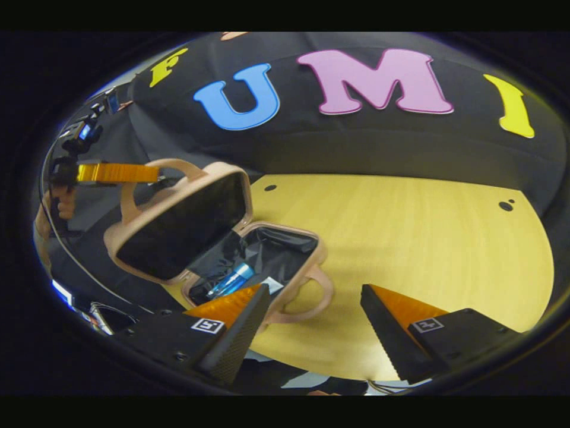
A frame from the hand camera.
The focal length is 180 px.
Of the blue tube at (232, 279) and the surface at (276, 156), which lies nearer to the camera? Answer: blue tube at (232, 279)
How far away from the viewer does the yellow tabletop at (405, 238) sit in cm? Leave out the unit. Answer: 34.6
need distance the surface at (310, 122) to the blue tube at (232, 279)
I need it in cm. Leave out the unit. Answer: 55.4
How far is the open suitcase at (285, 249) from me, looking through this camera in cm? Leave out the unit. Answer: 42.7
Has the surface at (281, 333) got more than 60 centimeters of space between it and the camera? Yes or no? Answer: No
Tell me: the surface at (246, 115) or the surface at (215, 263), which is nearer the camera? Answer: surface at (215, 263)
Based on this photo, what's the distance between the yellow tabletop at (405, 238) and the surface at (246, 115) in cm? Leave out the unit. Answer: 66.1
